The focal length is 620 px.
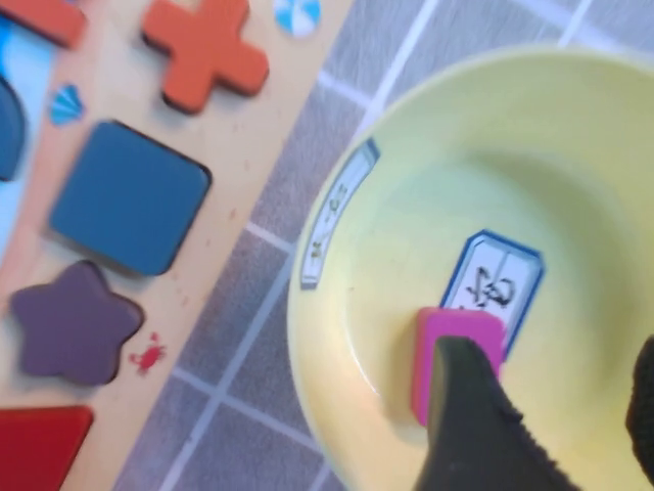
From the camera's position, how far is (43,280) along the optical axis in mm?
179

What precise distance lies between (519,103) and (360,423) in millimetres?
93

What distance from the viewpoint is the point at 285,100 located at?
181 mm

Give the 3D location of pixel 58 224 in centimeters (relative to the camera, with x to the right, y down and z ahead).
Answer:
(-7.5, -0.8, 17.3)

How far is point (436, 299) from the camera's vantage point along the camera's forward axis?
0.182 meters

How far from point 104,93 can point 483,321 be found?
0.410 feet

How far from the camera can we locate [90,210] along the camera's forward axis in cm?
17.3

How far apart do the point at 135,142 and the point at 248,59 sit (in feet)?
0.128

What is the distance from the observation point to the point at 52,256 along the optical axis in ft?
0.587

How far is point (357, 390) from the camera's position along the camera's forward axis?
0.575 ft

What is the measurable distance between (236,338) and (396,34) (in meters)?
0.100

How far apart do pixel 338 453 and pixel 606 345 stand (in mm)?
87

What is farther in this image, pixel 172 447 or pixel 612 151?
pixel 172 447

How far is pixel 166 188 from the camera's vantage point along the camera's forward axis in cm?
17.4

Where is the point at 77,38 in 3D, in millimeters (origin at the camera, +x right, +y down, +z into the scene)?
(-71, -60, 176)

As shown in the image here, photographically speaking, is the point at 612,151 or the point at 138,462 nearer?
the point at 612,151

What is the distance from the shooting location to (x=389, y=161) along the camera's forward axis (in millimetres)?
165

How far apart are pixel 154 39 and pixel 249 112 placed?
3.2 centimetres

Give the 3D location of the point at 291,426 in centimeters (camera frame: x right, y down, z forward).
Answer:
(-1.1, 5.2, 18.5)

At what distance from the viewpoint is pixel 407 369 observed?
181 mm
